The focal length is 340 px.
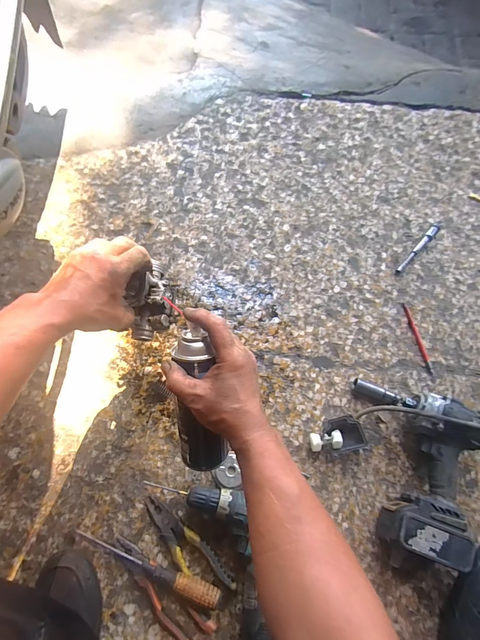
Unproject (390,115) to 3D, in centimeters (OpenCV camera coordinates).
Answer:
(33.5, -45.6, 85.6)

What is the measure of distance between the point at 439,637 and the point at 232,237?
29.85 inches

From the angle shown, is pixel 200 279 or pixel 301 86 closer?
pixel 200 279

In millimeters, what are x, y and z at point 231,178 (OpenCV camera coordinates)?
(-23, -298, 766)

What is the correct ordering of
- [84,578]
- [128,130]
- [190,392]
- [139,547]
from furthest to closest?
[128,130], [139,547], [84,578], [190,392]

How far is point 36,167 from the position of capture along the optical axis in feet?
2.412

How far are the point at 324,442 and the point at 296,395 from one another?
9.6 cm

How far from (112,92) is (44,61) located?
0.177 metres

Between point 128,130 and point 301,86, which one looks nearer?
point 128,130

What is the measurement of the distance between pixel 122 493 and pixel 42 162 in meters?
0.704

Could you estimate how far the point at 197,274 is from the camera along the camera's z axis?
68.4cm

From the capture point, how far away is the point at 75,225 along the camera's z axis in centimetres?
69.9

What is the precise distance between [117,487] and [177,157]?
68.2 centimetres

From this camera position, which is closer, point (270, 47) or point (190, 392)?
point (190, 392)

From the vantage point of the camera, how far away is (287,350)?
64.2cm

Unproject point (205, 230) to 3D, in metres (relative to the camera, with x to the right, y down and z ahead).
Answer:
(-0.075, -0.180, 0.718)

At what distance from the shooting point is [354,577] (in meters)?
0.256

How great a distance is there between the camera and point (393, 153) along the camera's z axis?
2.669ft

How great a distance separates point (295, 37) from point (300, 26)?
0.063 m

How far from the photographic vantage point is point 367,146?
0.818 meters

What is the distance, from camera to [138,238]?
699mm

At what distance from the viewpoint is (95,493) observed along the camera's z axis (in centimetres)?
52.2

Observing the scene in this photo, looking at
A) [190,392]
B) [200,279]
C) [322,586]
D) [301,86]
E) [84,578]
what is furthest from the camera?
[301,86]
